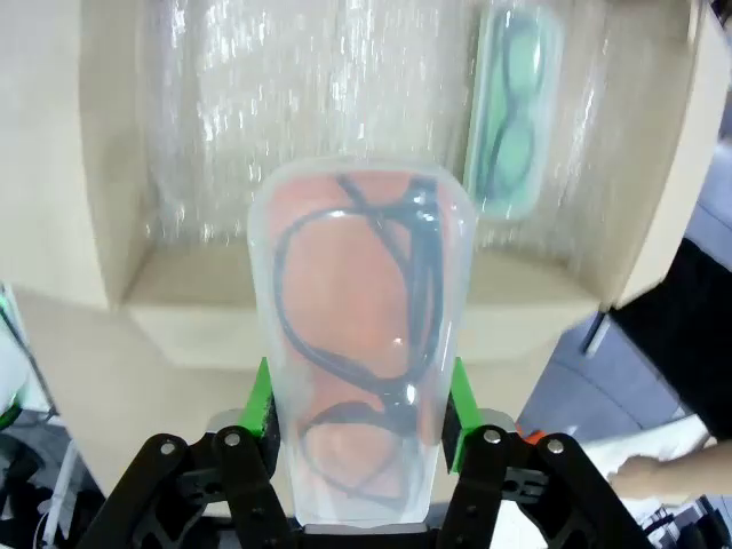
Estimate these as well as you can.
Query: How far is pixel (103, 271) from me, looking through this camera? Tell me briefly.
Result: I'd estimate 199 mm.
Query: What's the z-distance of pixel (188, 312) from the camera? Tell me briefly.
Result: Depth: 233 mm.
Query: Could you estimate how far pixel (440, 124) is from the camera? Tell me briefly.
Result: Around 286 mm.
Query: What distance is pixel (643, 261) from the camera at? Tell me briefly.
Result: Looks like 276 mm.
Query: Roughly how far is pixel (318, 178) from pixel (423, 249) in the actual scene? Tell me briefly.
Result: It comes to 31 mm.
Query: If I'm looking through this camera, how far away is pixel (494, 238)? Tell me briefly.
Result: Approximately 333 mm.
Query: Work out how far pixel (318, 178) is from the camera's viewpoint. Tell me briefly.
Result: Roughly 98 mm.
